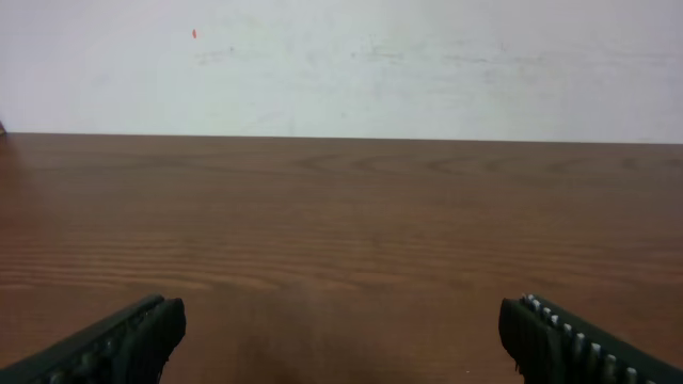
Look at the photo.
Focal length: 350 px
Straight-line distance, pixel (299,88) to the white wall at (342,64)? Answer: 7.9 cm
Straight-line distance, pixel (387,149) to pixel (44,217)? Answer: 47.2 cm
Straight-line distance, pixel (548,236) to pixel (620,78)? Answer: 38.4 cm
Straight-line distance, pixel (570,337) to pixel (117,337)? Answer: 9.4 cm
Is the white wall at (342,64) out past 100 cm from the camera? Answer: Nope
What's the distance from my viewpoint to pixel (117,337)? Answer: 7.0 cm
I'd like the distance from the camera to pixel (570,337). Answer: 7.2 cm
